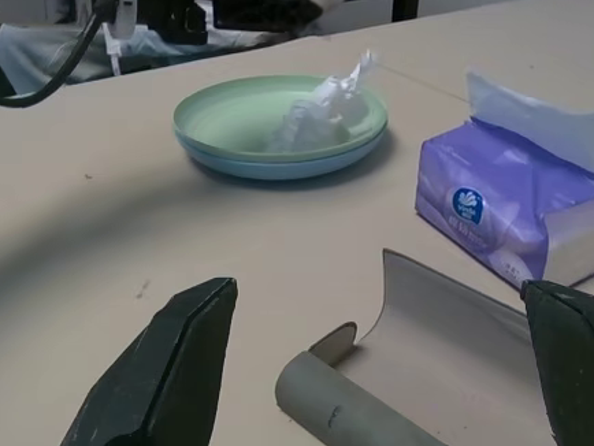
the pale blue plate located at 281,170 z-depth = 420 millimeters
closest to lens, the surface at 67,133 or the surface at 563,36 = the surface at 67,133
distance from camera to the surface at 89,303 = 322 millimeters
